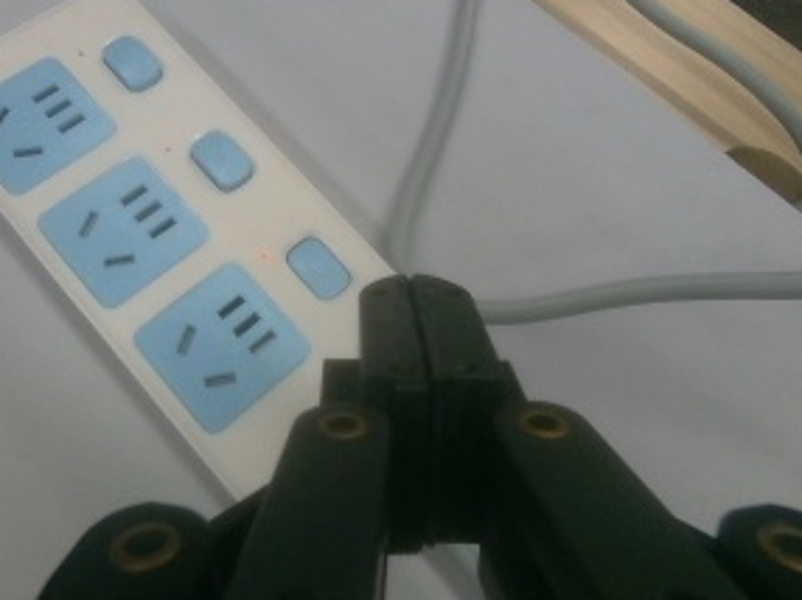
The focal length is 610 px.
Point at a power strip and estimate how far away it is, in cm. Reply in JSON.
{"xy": [197, 250], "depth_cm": 16.7}
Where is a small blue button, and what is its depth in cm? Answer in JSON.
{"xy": [130, 60], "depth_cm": 18.2}
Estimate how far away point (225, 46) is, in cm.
22.3
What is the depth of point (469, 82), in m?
0.232
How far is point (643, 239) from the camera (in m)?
0.220
